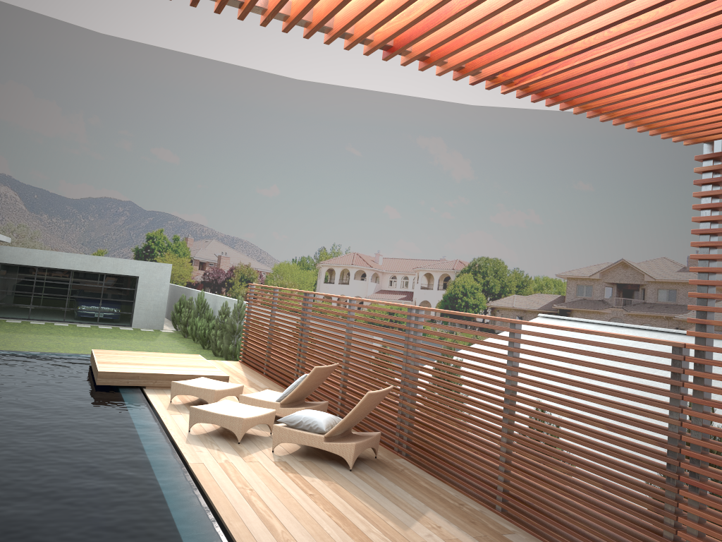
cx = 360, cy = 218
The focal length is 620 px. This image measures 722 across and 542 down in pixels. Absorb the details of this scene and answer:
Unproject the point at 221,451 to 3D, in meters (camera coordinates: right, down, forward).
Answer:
(-1.50, 2.49, 6.67)

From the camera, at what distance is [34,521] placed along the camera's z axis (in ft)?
14.5

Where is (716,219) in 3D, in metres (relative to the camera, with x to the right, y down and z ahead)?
(2.34, 0.00, 4.11)

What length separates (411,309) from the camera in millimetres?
7541

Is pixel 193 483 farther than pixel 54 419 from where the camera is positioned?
No

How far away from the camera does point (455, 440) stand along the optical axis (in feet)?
20.7

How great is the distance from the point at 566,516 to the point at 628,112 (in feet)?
10.4

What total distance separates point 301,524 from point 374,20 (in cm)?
390

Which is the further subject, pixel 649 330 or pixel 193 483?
pixel 649 330

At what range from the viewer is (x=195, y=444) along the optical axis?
6843 mm

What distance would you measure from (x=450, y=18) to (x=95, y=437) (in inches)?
239

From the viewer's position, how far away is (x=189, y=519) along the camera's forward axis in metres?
4.78

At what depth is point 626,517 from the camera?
4.46 metres

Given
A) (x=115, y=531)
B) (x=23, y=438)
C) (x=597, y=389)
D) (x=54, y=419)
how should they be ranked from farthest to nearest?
(x=54, y=419) > (x=23, y=438) > (x=597, y=389) > (x=115, y=531)

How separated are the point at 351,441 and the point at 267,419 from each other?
4.35 feet

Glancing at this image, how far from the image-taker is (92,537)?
14.0 ft

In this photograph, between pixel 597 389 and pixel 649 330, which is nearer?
pixel 597 389

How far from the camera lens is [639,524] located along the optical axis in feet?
14.3

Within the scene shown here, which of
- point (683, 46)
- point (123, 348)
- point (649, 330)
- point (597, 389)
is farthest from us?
point (123, 348)

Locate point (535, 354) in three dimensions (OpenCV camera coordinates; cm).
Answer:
(153, 119, 545)

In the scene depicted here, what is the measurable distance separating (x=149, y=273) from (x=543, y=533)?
2348 cm

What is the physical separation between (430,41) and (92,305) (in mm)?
25332

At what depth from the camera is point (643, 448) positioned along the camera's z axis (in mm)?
4402
